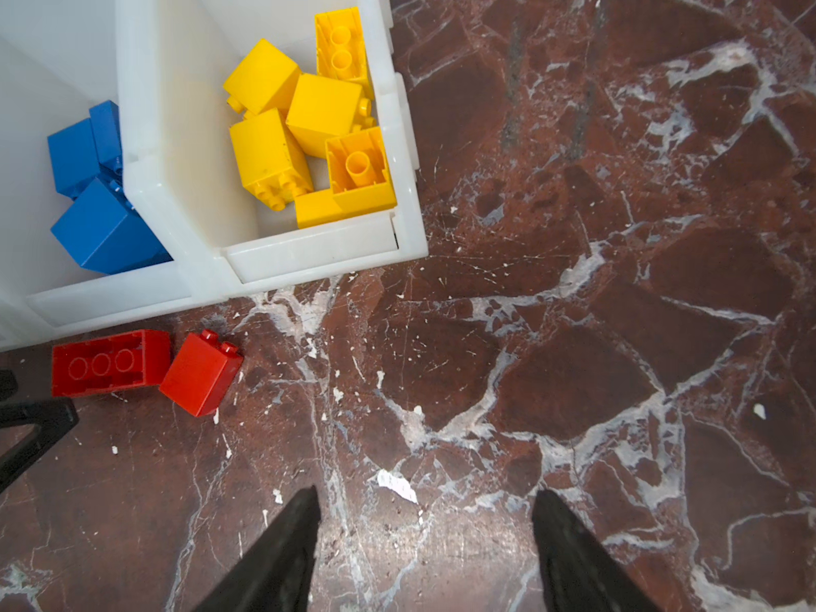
### Which way should the camera pan to bring the blue lego seen at (102, 232) to the centre of the view, right or left?
left

### If a robot told to pick up whichever of the red lego seen at (119, 362) or the yellow brick seen at (272, 162) is on the left grabbed the wrong one, which did it grab?
the yellow brick

### If the robot was trying to centre the red lego seen at (119, 362), did its aim overshoot to the left?
no

### Suppose the image is cut in two down the middle and only the left piece is saved. Is the blue lego seen at (102, 232) in the saved piece?
yes

### Looking from the bottom of the picture upward, is the red lego seen at (119, 362) seen earlier than the yellow brick seen at (272, 162)?
yes

